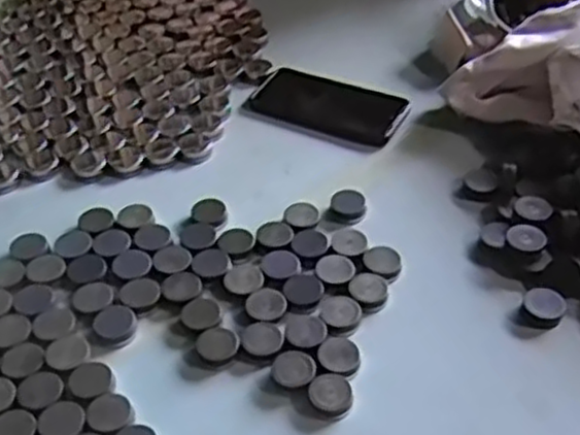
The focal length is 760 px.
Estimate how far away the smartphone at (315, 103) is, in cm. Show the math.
Edge pixels: (257, 88), (399, 126)
Physical size parallel to the image plane ≈ 15.9 cm
Apparent size = √((399 - 257)² + (126 - 88)²) = 147 px
Distance = focal length · physical size / apparent size = 760 · 15.9 / 147 = 82.2 cm
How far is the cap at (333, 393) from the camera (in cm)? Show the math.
Edge pixels: (307, 396), (353, 396)
Physical size parallel to the image plane ≈ 3.5 cm
Apparent size = 353 - 307 = 46 px
Distance = focal length · physical size / apparent size = 760 · 3.5 / 46 = 57.8 cm
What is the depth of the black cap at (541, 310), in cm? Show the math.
Edge pixels: (520, 307), (567, 307)
Physical size parallel to the image plane ≈ 3.8 cm
Apparent size = 567 - 520 = 47 px
Distance = focal length · physical size / apparent size = 760 · 3.8 / 47 = 61.4 cm
